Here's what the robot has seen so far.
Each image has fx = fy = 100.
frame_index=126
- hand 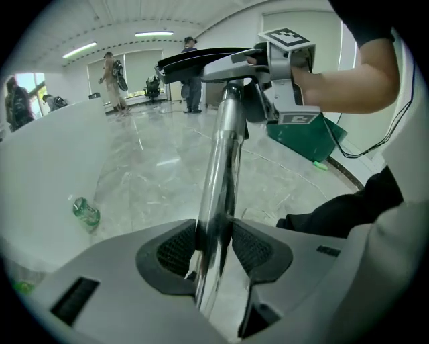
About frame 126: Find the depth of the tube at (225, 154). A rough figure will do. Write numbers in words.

twelve centimetres

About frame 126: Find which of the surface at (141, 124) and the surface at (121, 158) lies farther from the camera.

the surface at (141, 124)

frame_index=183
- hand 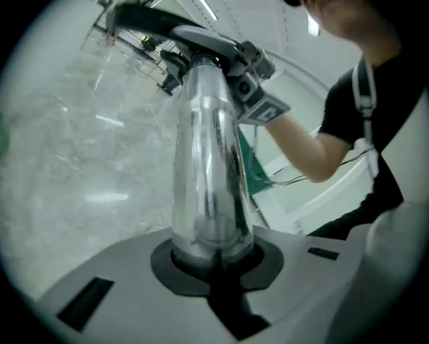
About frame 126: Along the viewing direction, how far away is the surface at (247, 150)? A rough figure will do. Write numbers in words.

ninety-nine centimetres

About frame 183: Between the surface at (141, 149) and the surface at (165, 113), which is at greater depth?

the surface at (165, 113)

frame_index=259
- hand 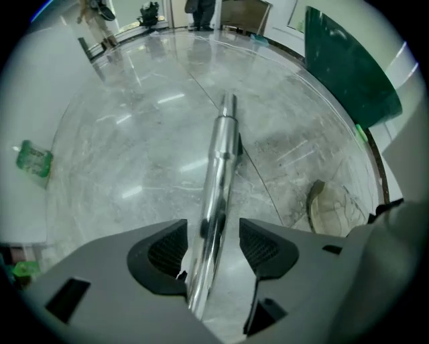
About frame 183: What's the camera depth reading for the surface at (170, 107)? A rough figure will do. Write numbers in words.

one hundred forty-two centimetres

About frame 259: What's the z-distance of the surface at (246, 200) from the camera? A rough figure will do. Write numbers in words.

fifteen centimetres

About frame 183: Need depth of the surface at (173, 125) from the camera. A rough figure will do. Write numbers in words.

one hundred seventeen centimetres

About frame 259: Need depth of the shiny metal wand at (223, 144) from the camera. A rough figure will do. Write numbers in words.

fourteen centimetres

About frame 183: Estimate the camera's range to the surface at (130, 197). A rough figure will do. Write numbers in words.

forty-one centimetres

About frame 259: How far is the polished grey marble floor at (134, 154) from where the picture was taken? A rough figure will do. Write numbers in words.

fifteen centimetres

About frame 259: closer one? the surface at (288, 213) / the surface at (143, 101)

the surface at (288, 213)

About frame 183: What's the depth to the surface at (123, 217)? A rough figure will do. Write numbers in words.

thirty-four centimetres

